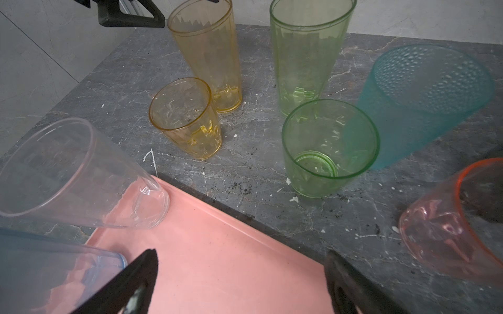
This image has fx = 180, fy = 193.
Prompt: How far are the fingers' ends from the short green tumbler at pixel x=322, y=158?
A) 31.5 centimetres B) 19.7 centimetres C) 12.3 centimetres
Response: B

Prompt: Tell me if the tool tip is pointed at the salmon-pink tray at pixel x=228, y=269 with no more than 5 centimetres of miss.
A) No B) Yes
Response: A

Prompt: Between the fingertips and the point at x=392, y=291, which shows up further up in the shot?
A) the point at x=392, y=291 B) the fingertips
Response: B

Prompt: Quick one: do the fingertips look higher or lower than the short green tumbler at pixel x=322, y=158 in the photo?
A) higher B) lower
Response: B

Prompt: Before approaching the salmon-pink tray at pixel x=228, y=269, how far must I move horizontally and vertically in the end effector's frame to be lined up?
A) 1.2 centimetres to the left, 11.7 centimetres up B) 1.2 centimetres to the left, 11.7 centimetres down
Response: B

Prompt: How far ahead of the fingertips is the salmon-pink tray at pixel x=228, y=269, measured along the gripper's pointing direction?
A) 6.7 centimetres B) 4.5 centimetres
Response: A

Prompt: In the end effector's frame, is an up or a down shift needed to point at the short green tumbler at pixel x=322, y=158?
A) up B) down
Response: B

